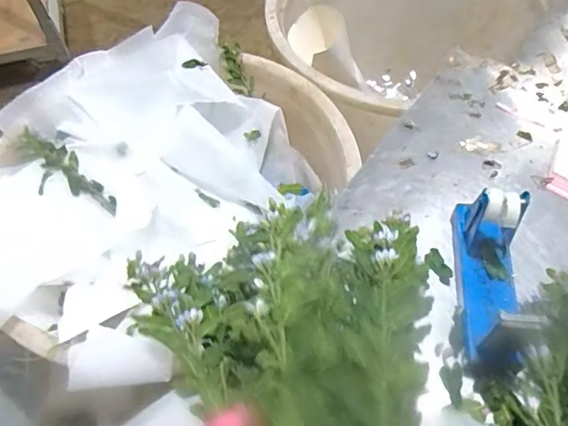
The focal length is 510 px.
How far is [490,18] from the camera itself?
4.623ft

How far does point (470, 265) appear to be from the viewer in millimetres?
570

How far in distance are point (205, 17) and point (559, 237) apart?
2.444 feet

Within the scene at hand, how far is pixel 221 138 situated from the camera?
3.432 ft

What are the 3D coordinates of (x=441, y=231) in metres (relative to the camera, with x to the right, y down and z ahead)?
(0.194, 0.022, 0.617)

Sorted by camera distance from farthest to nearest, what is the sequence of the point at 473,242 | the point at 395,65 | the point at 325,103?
1. the point at 395,65
2. the point at 325,103
3. the point at 473,242

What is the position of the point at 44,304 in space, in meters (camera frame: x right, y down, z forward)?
(-0.394, 0.151, 0.866)

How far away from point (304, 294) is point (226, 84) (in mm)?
680

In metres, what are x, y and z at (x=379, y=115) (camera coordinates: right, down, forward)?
(0.200, -0.205, 1.059)

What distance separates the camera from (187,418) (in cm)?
52.4

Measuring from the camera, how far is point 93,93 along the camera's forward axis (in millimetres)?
1052

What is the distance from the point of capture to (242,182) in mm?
1059

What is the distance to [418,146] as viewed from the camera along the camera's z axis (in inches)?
27.08

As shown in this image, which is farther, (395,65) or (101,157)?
(395,65)

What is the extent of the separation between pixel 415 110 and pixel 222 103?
444 millimetres

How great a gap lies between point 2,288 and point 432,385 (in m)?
0.647

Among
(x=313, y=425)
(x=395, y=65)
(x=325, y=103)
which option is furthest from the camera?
(x=395, y=65)

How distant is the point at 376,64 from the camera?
1.566m

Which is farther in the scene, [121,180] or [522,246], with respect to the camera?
[121,180]

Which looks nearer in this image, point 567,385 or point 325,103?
point 567,385

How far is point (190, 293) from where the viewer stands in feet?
1.821

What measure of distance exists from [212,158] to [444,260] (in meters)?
0.592

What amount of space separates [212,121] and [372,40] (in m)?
0.694
